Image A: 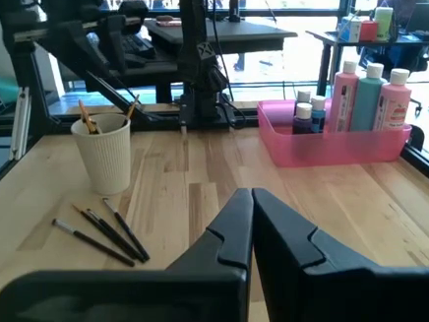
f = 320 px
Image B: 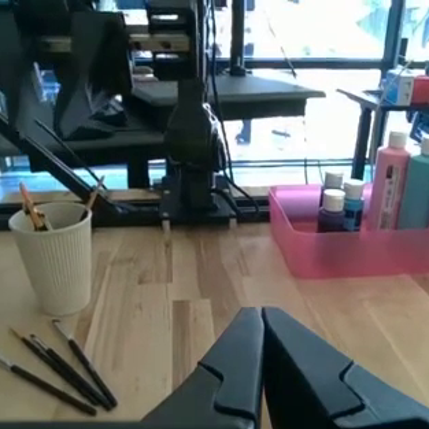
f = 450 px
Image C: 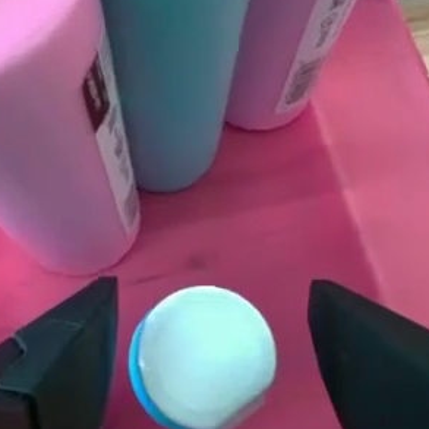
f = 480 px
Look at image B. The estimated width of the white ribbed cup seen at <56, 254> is 7 centimetres.
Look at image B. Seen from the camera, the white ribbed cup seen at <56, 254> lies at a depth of 45 centimetres.
